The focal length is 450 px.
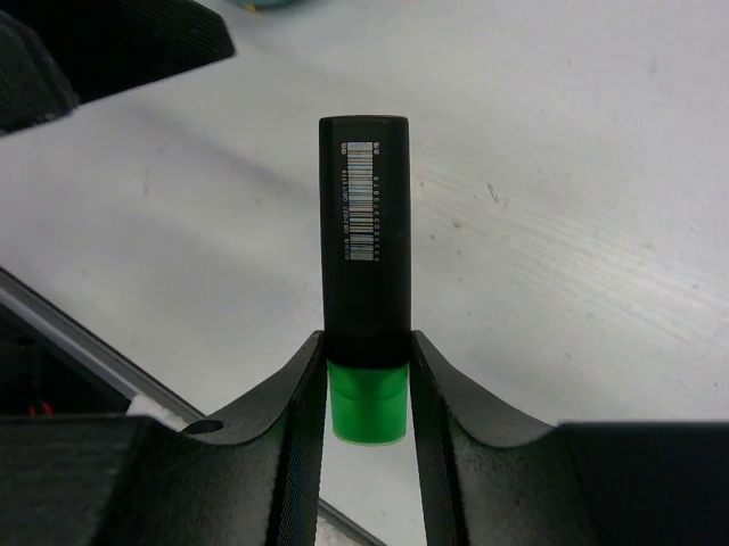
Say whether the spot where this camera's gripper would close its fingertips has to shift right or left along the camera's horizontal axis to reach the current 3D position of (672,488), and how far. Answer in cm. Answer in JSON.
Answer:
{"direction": "right", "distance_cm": 2.2}

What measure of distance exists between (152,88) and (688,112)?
1.166 feet

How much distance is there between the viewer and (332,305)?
133 mm

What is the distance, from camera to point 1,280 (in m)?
0.37

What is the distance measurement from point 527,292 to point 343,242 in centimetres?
15.5

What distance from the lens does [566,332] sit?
0.793 feet

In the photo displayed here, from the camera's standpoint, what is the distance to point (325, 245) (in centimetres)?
13.0

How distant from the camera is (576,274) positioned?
0.24 m

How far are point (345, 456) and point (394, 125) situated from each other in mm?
90

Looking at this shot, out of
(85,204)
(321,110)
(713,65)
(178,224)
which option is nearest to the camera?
(713,65)

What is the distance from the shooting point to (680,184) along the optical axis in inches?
9.10

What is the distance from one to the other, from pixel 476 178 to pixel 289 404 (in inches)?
8.17

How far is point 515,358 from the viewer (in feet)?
0.81

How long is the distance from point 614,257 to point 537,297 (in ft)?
0.15

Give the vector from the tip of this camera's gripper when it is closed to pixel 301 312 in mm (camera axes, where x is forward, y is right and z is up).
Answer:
(138, -45, -3)

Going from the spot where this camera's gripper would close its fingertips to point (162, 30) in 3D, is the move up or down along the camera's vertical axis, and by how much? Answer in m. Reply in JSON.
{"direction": "up", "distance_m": 0.094}

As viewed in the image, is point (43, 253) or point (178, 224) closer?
point (178, 224)

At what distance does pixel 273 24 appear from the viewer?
311 millimetres

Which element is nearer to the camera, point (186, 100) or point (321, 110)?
point (321, 110)

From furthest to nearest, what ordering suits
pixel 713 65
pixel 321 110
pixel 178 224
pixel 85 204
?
pixel 85 204, pixel 178 224, pixel 321 110, pixel 713 65

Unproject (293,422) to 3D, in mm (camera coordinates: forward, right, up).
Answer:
(79, -14, -25)

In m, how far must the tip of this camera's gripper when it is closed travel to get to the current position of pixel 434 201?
0.14

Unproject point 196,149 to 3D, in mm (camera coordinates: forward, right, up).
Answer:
(321, -128, 94)

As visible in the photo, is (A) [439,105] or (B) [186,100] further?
(B) [186,100]

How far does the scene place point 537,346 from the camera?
245 mm

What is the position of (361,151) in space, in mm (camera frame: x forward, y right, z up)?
(122, -3, 35)

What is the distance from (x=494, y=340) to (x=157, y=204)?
0.838ft
